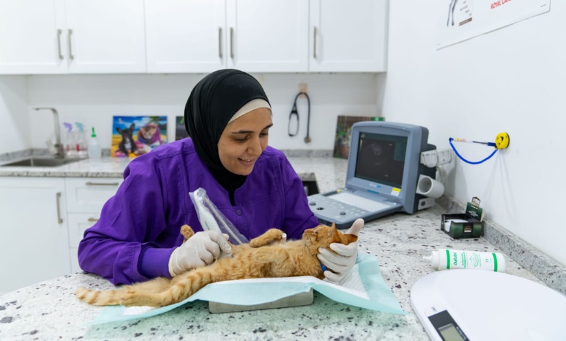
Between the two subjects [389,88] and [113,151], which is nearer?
[389,88]

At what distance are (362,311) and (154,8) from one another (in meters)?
2.55

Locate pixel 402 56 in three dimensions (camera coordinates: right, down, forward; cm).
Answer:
(71, -68, 237)

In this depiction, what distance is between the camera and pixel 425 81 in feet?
6.47

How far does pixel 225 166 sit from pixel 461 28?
111 centimetres

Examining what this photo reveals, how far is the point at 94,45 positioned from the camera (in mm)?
2773

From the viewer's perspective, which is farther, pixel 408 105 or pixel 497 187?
pixel 408 105

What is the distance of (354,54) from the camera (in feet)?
9.04

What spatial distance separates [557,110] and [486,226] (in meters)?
0.47

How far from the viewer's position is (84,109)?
10.5ft

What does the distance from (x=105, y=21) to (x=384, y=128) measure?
2.11m

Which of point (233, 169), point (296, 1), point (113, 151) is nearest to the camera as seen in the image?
point (233, 169)

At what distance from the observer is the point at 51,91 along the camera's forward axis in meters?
3.18

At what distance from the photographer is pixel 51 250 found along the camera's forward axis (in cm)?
266

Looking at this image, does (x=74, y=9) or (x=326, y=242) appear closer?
(x=326, y=242)

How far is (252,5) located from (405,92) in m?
1.20

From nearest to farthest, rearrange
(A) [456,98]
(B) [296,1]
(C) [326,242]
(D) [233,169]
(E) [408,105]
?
(C) [326,242] → (D) [233,169] → (A) [456,98] → (E) [408,105] → (B) [296,1]

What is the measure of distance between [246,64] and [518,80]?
1.88 metres

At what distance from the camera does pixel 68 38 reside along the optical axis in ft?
9.07

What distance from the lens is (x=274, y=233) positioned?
1027mm

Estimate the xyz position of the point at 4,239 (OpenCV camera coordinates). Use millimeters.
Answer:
(-1872, 466, 2668)

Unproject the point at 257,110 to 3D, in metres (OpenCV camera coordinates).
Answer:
(-0.07, -0.17, 1.12)

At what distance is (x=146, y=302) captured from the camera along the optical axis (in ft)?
2.64
